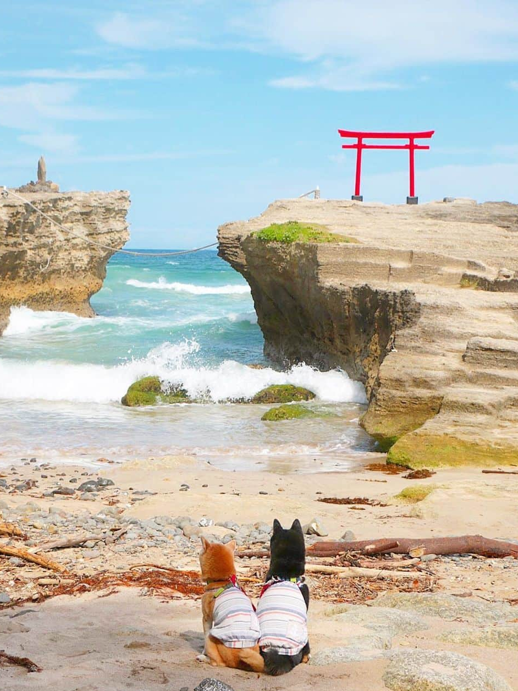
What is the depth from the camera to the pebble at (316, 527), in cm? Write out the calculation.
Edges: (303, 531), (326, 531)
Actual span parallel to the image plane ≈ 18.5 cm
Apparent span = 326 − 303 = 23 px
Focal length ≈ 840 px
Distance from the camera = focal length × actual span ÷ apparent span = 840 × 18.5 ÷ 23 = 675.7 cm
